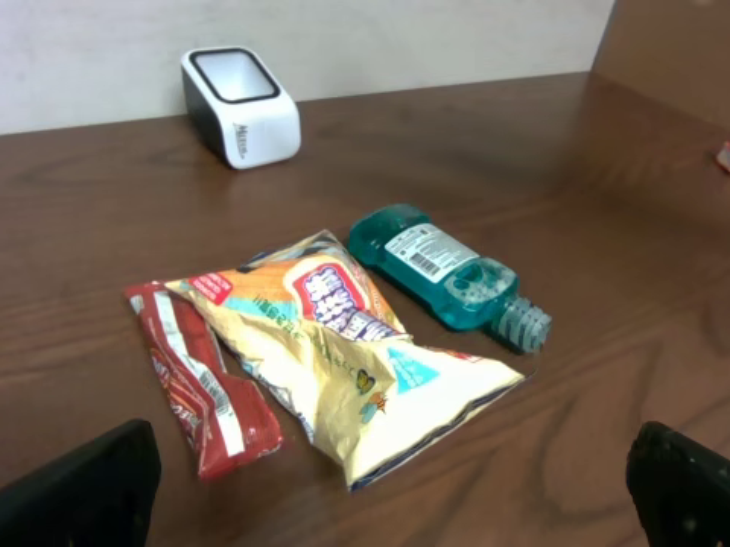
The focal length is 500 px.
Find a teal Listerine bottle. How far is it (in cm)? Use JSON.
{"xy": [463, 283], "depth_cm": 36.6}
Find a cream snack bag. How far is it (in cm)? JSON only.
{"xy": [380, 394], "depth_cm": 24.5}
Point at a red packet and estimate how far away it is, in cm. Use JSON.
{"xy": [219, 404], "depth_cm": 26.3}
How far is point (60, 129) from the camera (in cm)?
53.6
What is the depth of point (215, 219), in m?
0.447
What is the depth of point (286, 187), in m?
0.507
